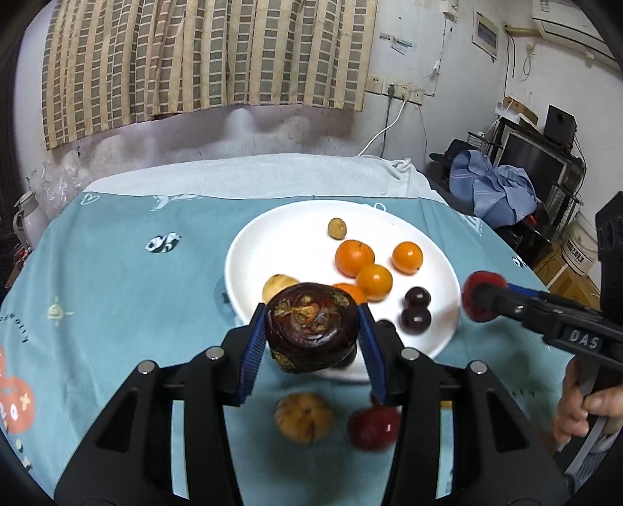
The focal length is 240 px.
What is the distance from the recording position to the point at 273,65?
672 millimetres

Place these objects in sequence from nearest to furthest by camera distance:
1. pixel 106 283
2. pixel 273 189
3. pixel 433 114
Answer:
pixel 106 283
pixel 273 189
pixel 433 114

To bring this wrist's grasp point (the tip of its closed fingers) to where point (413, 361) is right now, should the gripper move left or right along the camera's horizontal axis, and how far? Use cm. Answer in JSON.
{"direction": "right", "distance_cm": 3.6}

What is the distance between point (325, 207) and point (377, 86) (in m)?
0.923

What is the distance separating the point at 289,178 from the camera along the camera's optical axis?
0.474m

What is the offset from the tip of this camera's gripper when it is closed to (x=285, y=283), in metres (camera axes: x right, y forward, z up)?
(-0.022, 0.074, 0.003)

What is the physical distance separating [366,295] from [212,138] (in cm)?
93.8

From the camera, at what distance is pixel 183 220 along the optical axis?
0.315 metres

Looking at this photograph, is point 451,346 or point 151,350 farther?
point 451,346

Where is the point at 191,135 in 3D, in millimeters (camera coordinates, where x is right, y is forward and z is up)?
(-497, 829, 466)

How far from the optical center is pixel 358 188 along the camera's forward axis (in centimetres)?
46.2

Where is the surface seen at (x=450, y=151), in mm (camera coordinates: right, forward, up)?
(696, 977, 478)

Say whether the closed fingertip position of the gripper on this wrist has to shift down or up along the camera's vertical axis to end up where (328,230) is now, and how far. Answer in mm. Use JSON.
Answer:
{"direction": "up", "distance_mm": 57}

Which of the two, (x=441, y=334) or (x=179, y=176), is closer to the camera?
(x=441, y=334)

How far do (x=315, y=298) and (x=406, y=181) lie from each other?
446 mm

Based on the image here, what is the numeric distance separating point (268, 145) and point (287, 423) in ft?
3.348

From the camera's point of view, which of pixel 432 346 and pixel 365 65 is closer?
pixel 432 346

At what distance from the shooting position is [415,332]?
20.1 cm

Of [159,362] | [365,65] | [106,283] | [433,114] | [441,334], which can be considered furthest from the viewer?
[433,114]

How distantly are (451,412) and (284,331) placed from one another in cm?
18.1

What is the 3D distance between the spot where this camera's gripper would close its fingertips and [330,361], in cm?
3.8

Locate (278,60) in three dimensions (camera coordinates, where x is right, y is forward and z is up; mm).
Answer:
(-118, 661, 672)

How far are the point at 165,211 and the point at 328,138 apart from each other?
86.5 cm

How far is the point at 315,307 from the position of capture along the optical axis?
10.5 centimetres

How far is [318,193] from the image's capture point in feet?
1.461

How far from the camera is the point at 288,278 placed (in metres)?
0.210

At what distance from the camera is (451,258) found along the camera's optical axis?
29.6cm
